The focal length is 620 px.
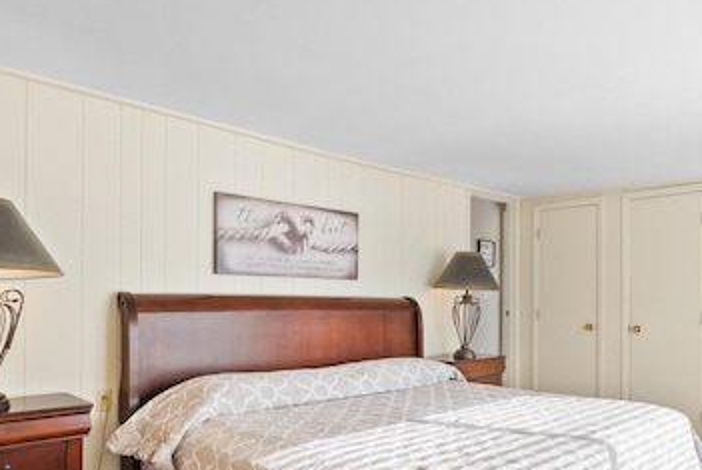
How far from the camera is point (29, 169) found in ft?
10.4

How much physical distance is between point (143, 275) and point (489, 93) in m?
2.02

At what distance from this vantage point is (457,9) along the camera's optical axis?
86.5 inches

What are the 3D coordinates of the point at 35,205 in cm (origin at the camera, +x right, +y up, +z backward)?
(-144, 12, -318)

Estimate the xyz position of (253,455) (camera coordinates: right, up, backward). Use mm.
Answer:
(-352, -817, -2291)

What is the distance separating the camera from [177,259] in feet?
11.8

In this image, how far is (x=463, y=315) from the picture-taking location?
16.8 ft

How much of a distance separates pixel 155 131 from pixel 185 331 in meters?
1.08

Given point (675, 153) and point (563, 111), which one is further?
point (675, 153)

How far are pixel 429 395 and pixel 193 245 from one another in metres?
1.57

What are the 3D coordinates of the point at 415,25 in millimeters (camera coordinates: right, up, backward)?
(248, 754, -2341)

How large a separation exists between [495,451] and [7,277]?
2.18 metres

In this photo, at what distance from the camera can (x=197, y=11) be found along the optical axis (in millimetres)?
2367

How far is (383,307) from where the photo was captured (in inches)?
171

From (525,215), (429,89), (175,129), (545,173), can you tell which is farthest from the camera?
(525,215)

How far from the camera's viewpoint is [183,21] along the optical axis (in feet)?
8.05

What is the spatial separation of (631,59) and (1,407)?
9.52ft

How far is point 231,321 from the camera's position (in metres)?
3.59

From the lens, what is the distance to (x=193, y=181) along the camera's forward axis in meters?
3.69

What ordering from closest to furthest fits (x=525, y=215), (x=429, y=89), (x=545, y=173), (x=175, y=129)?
1. (x=429, y=89)
2. (x=175, y=129)
3. (x=545, y=173)
4. (x=525, y=215)

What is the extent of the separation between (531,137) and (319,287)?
166 centimetres

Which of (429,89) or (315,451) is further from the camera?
(429,89)

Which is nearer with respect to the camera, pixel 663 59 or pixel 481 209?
pixel 663 59
